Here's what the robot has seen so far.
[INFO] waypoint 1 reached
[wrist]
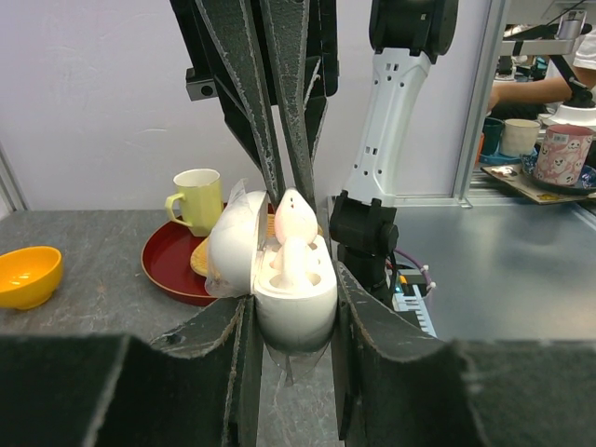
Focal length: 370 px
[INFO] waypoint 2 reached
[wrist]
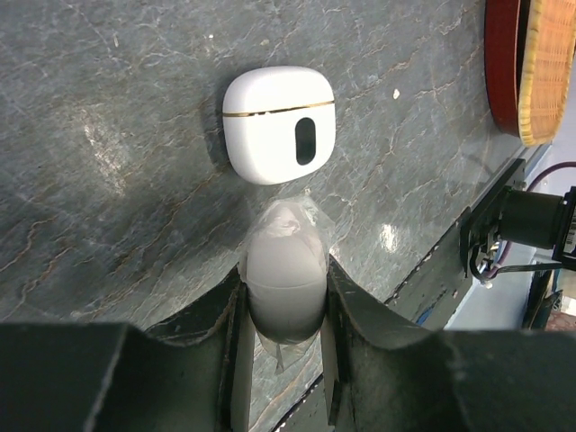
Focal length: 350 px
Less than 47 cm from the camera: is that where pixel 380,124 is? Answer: Yes
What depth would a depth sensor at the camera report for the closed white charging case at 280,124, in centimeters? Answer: About 13.0 cm
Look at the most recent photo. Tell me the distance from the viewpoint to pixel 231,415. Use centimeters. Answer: About 8.2 cm
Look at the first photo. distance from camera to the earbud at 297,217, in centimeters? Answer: About 12.6 cm
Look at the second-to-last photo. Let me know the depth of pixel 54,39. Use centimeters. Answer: About 68.0 cm
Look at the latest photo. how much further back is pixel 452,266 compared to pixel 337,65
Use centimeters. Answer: About 18.3 cm
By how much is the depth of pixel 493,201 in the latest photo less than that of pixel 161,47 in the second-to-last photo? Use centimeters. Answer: 28.8 cm
